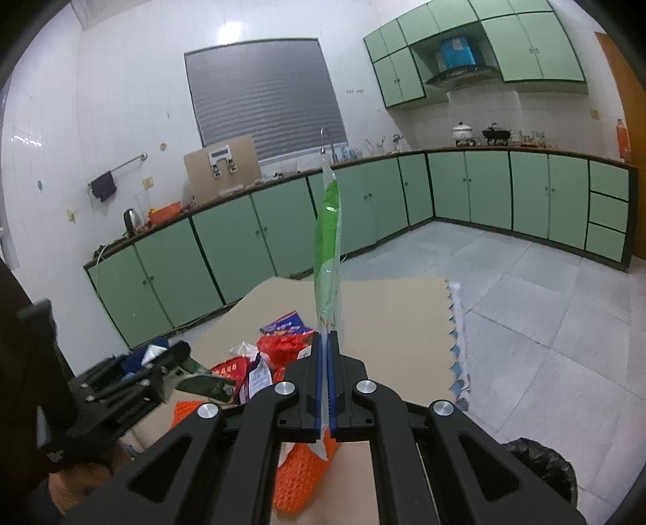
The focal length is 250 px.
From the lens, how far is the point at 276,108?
192.8 centimetres

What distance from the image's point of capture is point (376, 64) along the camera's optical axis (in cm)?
211.9

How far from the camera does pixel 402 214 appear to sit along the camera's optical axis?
223.3cm

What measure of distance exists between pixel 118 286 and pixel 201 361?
1.401 m

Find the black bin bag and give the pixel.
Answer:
(541,469)

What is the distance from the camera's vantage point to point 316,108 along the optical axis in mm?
2094

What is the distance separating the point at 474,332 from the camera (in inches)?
38.49

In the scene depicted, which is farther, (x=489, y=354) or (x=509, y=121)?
(x=509, y=121)

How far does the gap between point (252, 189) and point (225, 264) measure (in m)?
0.555

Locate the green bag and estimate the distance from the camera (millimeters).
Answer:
(329, 258), 134 millimeters

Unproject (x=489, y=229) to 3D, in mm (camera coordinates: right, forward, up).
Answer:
(1548, 1910, 426)

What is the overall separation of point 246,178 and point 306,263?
2.672ft

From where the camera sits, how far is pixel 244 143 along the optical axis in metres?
1.647

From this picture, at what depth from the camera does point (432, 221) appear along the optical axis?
2.510m

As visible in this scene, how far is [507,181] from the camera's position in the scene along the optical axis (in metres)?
1.529

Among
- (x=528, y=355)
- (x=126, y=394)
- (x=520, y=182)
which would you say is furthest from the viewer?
(x=520, y=182)

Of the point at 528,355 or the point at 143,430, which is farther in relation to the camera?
the point at 528,355

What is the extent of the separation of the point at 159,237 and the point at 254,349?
137.5cm

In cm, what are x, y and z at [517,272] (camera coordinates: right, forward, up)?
(126.8, 125.8, 1.4)
